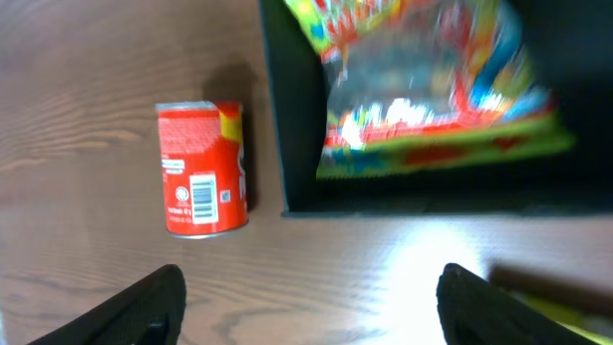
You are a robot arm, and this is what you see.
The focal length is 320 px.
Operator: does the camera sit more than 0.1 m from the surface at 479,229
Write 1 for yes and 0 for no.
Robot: 1
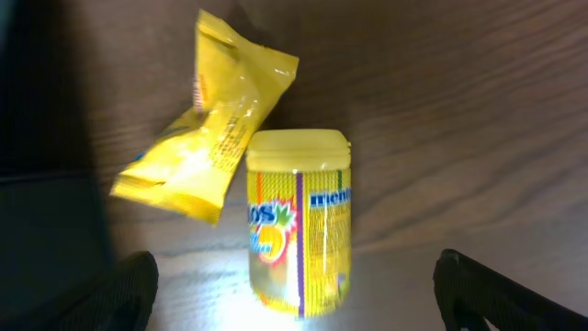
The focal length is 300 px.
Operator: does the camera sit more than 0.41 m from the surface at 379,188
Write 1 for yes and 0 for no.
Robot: 0
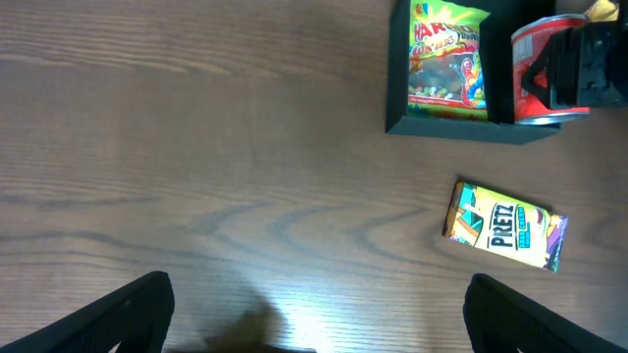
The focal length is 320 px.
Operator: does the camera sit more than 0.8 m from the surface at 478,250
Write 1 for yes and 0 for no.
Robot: 0
